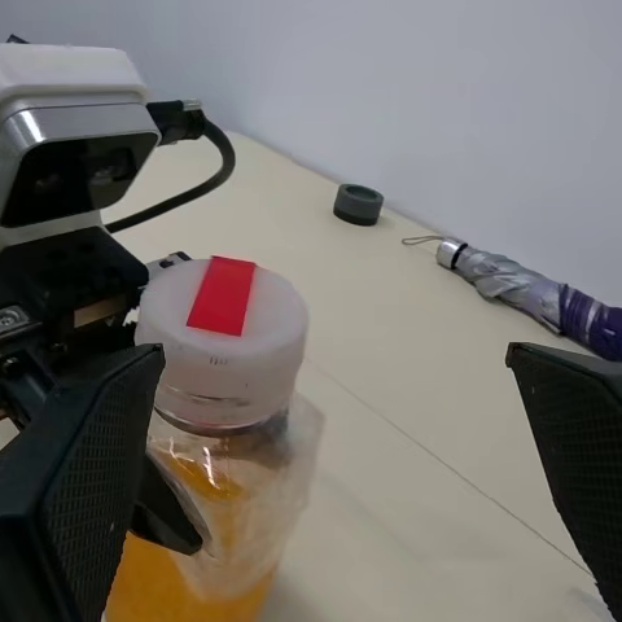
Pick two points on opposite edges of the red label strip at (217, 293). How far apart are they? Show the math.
Actual span ≈ 1.3 cm
Endpoints: (199, 290), (248, 300)
Span in the image = sqrt((248 - 199)^2 + (300 - 290)^2) = 50 px
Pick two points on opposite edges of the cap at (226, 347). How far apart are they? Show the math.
Actual span ≈ 4.1 cm
Endpoints: (137, 334), (302, 359)
Span in the image = sqrt((302 - 137)^2 + (359 - 334)^2) = 167 px
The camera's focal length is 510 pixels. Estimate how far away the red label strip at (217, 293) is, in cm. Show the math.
Distance from the camera = focal length * actual span / span in the image = 510 * 1.3 / 50 = 13.3 cm
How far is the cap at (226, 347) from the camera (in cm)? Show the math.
Distance from the camera = focal length * actual span / span in the image = 510 * 4.1 / 167 = 12.5 cm
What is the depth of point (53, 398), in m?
0.073
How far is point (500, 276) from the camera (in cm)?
57.5
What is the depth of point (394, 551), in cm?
28.2
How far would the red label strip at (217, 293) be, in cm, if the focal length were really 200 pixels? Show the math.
Distance from the camera = focal length * actual span / span in the image = 200 * 1.3 / 50 = 5.2 cm
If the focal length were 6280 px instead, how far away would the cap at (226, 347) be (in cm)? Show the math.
Distance from the camera = focal length * actual span / span in the image = 6280 * 4.1 / 167 = 154.2 cm
